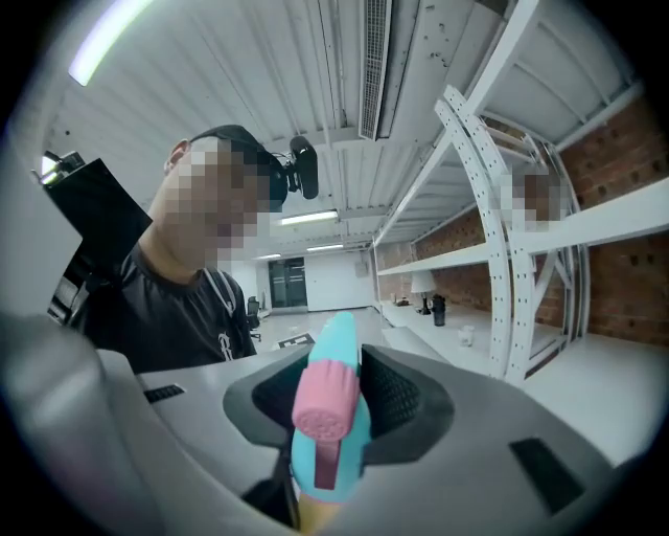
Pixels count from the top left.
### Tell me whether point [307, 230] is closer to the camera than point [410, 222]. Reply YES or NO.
NO

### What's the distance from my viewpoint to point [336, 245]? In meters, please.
About 5.40 metres

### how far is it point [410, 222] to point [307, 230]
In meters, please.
About 3.57 metres

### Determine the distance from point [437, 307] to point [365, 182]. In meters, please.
About 2.26 metres

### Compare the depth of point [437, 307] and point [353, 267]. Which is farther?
Point [353, 267]

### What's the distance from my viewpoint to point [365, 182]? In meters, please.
About 2.40 metres

